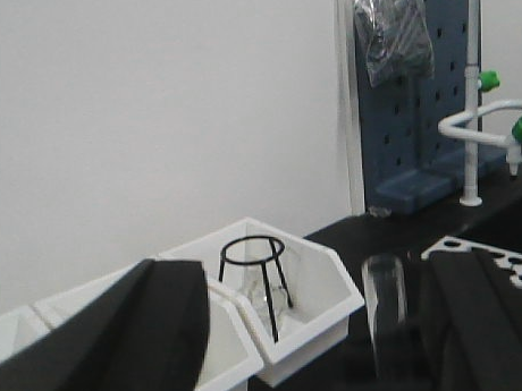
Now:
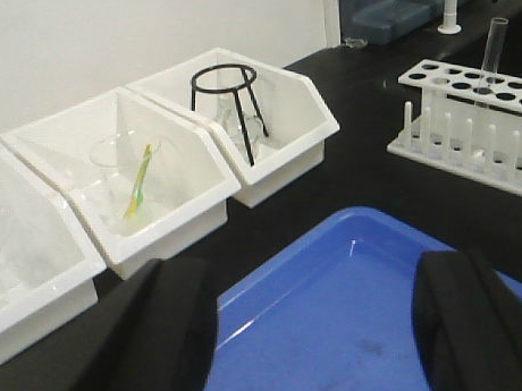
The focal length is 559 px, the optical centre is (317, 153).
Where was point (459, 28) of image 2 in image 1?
[480, 201]
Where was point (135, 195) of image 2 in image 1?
hidden
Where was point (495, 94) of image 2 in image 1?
[518, 276]
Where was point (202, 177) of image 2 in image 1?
[226, 354]
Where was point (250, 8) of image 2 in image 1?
[280, 180]
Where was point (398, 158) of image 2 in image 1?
hidden
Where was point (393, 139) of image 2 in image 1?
hidden
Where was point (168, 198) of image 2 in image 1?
hidden
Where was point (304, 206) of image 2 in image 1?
[327, 388]
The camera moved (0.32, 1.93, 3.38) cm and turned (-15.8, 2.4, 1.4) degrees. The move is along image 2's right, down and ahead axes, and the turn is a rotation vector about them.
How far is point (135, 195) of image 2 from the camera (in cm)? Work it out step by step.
Same point in image 1: hidden, so can't triangulate
Estimated depth ~ 63.7 cm
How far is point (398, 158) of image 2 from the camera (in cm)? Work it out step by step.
Same point in image 1: hidden, so can't triangulate
Estimated depth ~ 73.3 cm
